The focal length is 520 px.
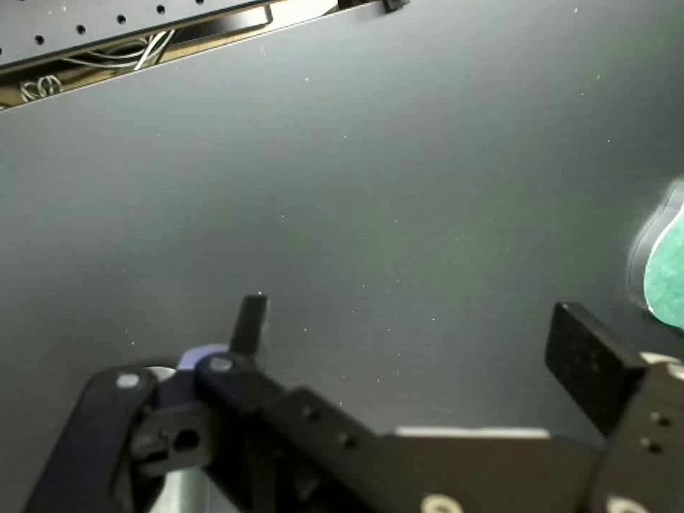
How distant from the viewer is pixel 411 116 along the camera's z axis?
473 millimetres

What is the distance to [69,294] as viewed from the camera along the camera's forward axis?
0.43 metres

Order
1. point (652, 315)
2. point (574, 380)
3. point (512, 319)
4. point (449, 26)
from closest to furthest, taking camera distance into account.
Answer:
point (574, 380)
point (449, 26)
point (512, 319)
point (652, 315)

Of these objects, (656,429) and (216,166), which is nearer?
(656,429)

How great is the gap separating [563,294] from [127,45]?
19.24 inches

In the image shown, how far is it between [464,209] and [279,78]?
0.708 feet

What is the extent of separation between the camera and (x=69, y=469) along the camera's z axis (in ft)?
0.26

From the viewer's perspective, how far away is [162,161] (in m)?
0.42

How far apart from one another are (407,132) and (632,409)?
404mm

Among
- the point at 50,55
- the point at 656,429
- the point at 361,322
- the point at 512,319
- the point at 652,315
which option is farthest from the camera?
the point at 652,315

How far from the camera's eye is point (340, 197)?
477 millimetres

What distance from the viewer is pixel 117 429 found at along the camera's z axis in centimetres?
9.0

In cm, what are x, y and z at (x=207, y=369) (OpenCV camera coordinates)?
(-2.9, 2.4, 11.1)

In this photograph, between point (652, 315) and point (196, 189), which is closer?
point (196, 189)

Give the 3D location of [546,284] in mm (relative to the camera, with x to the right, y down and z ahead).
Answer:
(217, 30, 571)

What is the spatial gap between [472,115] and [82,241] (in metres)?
0.36

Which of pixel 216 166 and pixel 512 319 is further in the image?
pixel 512 319

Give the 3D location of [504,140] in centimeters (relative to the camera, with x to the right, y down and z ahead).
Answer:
(15.3, -11.0, 50.6)

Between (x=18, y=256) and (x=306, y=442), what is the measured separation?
41.9cm

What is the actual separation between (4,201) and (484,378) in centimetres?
49.6

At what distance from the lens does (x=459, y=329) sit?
1.828 ft

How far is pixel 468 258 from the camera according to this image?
534 mm

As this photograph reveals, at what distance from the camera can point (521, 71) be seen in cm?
49.0
